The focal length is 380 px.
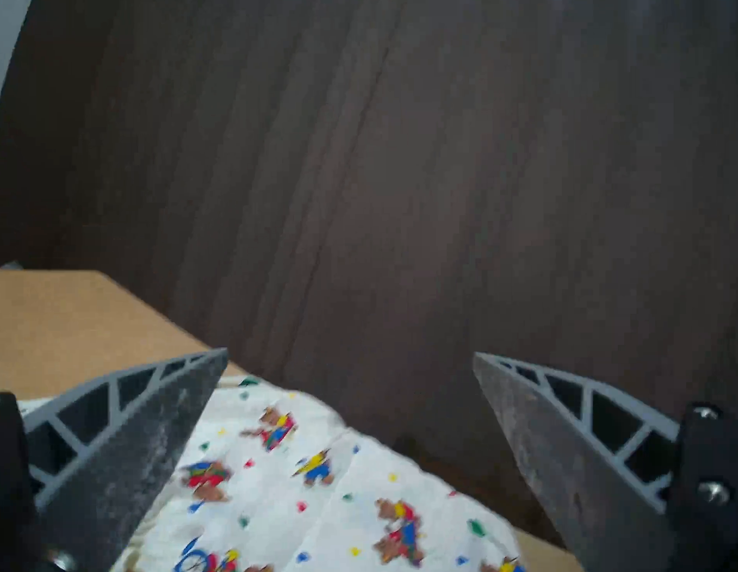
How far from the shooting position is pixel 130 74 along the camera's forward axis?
162.2 cm

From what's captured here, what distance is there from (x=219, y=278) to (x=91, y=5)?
5.960 ft

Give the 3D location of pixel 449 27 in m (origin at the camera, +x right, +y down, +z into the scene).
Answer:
(0.240, -0.750, 0.998)

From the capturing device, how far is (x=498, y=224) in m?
0.97

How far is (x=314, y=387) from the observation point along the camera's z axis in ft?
3.95

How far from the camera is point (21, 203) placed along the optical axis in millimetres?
1728

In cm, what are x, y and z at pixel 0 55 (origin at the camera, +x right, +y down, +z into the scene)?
(-121.7, -74.0, 88.5)

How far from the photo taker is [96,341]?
0.44 metres

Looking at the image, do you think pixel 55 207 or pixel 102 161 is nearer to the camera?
pixel 102 161

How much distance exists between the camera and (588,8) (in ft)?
2.79

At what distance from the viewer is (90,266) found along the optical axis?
5.660ft

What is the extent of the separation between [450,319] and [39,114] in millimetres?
2307

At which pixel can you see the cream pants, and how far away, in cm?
[319,511], 32.1 cm

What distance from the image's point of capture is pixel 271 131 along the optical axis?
48.82 inches

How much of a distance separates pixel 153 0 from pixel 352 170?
1.58 metres

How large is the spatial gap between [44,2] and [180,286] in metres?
1.72

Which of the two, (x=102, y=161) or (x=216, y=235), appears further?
(x=102, y=161)

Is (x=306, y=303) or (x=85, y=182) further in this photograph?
(x=85, y=182)
